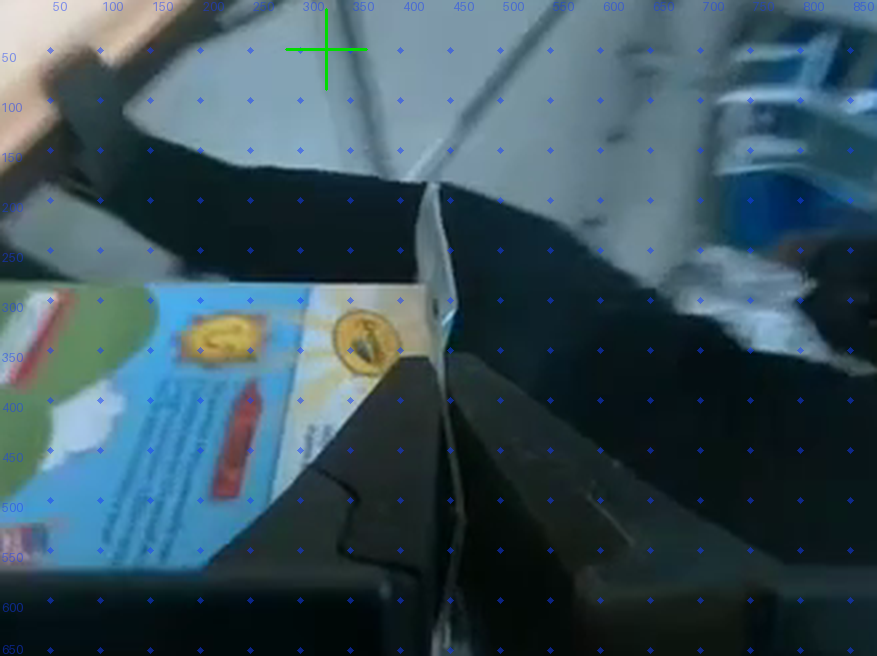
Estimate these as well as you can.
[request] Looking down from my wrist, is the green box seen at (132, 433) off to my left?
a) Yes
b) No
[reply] a)
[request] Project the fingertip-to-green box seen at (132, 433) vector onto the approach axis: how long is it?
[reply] 0.6 cm
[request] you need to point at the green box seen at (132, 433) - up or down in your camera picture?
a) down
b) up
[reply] a)
